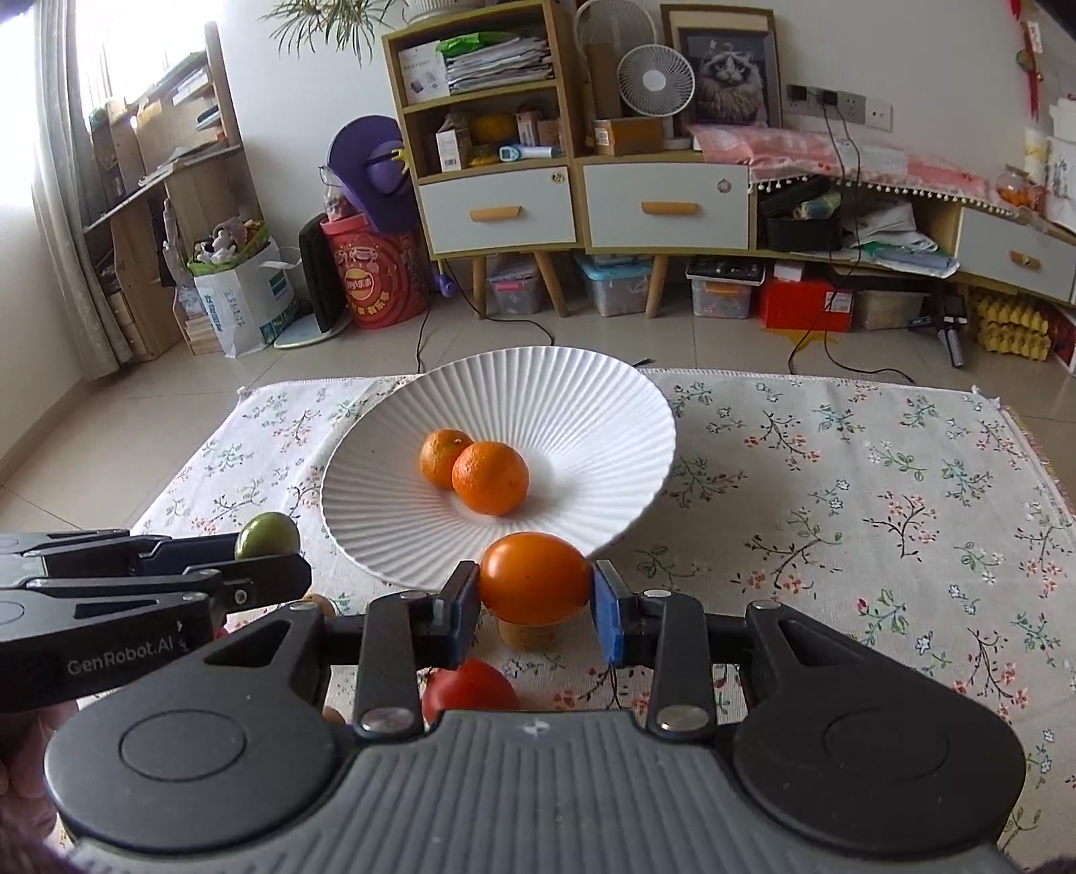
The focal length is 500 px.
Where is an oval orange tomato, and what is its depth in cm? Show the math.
Location: (535, 577)
Endpoints: (535, 532), (535, 626)
Apparent size = 626 - 532 = 94 px
Actual size ≈ 2.6 cm
Depth = focal length · actual size / apparent size = 500 · 2.6 / 94 = 13.8 cm
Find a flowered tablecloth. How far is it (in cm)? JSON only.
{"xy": [873, 484], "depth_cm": 26.3}
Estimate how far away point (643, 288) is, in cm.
113.2
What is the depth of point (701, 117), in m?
0.965
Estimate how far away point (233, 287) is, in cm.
126.2
